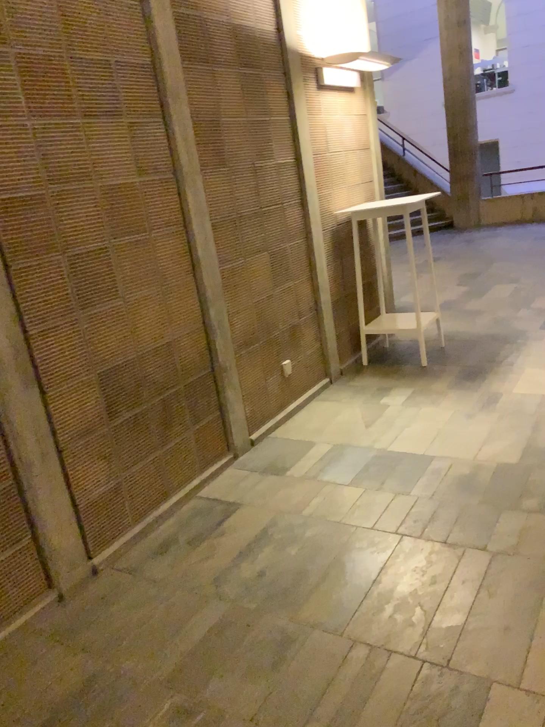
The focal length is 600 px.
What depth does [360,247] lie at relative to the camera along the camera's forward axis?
489 centimetres

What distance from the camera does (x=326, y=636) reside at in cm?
201

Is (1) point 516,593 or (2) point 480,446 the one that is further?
(2) point 480,446

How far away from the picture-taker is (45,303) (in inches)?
92.7

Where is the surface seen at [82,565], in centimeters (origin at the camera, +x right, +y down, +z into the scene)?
(-79, 88, 254)

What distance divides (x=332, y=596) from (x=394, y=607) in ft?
0.76

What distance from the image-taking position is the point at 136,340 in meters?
2.79

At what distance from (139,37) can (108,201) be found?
0.79 metres

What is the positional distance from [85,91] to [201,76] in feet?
2.73

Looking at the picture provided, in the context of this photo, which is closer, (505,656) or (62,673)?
(505,656)

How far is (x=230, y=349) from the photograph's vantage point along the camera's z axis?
3.39m

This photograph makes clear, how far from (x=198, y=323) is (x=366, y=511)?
1280 millimetres

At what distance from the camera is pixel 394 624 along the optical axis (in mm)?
2008

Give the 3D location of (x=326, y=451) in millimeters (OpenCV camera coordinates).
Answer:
(306, 532, 3348)

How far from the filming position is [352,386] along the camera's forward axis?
424 centimetres

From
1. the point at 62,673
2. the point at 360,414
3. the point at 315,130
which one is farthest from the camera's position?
the point at 315,130

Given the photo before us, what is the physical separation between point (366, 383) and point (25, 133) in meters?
2.75

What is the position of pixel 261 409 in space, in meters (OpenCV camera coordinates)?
(-0.06, 0.33, 3.72)

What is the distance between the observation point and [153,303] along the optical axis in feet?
9.47

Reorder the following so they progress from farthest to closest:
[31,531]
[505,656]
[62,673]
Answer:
1. [31,531]
2. [62,673]
3. [505,656]

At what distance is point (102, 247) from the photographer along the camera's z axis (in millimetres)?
2604

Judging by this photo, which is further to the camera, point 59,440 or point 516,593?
point 59,440

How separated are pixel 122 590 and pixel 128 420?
73 cm
